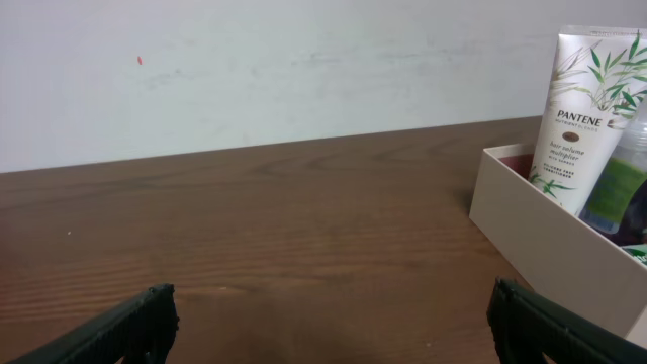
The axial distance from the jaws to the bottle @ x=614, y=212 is 20.7 centimeters.
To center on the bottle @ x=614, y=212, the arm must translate right.
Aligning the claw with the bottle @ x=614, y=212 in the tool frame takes 28.7 centimeters to the right and 9.7 centimeters down.
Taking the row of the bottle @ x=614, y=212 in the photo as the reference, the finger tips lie below it.
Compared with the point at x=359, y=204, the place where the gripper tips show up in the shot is lower.
